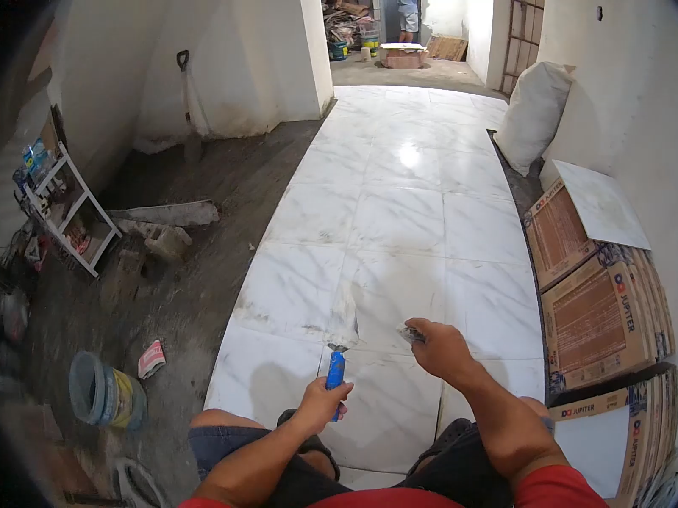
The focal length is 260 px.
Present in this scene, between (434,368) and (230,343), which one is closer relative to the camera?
(434,368)

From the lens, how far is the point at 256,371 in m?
0.809

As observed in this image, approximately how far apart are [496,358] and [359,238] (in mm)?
713

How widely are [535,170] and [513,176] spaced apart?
0.236 m

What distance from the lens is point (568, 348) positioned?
1.914ft

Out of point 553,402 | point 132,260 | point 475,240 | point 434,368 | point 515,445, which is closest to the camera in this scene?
point 515,445

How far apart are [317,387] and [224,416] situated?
187 mm

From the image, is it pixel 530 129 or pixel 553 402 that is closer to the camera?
pixel 553 402

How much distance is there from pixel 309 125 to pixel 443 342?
5.788ft

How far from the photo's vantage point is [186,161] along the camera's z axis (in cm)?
175.6

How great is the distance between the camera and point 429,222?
1078 millimetres

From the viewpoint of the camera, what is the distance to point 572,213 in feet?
2.280

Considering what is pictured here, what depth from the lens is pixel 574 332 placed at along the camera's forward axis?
57.9 centimetres

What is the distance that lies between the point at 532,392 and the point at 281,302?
3.188 ft

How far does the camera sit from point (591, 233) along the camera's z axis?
0.507 meters

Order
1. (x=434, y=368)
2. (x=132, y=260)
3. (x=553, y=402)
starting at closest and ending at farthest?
1. (x=434, y=368)
2. (x=553, y=402)
3. (x=132, y=260)

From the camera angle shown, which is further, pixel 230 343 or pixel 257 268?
pixel 257 268

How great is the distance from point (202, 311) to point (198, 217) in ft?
1.682

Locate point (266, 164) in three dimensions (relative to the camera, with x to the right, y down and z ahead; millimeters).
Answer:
(-461, -556, 1524)

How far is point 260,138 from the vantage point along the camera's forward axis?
1754 mm

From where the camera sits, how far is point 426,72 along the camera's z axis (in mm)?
2333

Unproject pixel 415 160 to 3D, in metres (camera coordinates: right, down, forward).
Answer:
(0.417, -0.527, 1.352)

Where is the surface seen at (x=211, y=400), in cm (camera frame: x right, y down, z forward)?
(-47.0, 52.3, 75.6)
